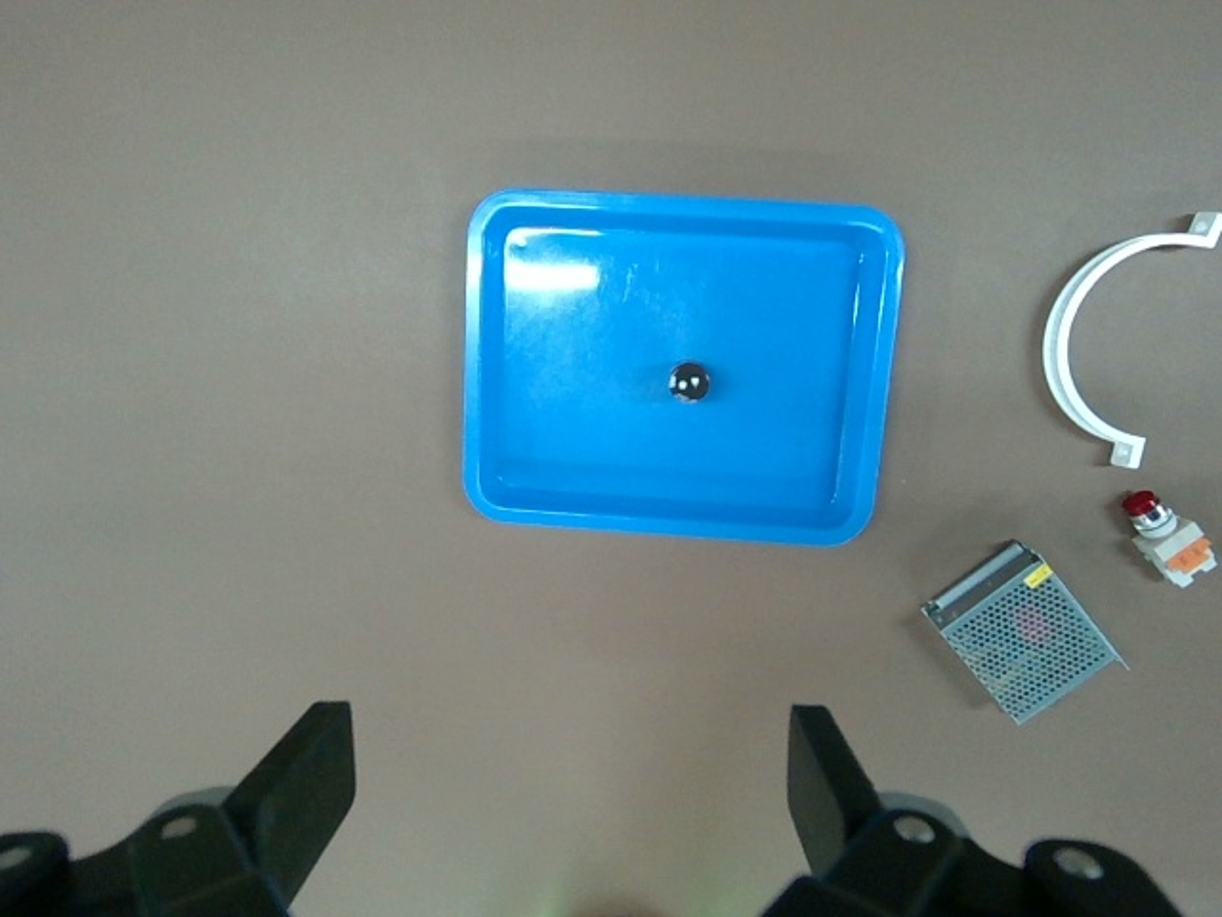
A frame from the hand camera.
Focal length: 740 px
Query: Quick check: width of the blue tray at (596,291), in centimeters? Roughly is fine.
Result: 33
